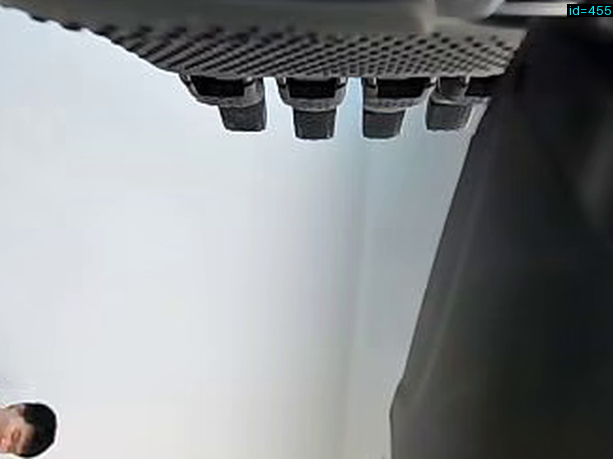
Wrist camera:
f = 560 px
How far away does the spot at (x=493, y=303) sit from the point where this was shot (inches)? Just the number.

2.3

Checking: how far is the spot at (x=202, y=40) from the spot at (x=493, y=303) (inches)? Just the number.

1.9

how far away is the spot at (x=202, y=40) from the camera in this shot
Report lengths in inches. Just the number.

2.8

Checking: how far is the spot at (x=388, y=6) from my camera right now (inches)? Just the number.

2.1

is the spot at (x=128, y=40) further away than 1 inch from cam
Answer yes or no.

Yes

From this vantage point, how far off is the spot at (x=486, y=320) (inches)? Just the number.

2.3

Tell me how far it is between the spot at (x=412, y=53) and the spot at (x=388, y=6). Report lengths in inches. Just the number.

0.6

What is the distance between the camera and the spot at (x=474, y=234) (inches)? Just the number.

2.4

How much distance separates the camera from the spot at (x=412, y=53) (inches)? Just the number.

2.7

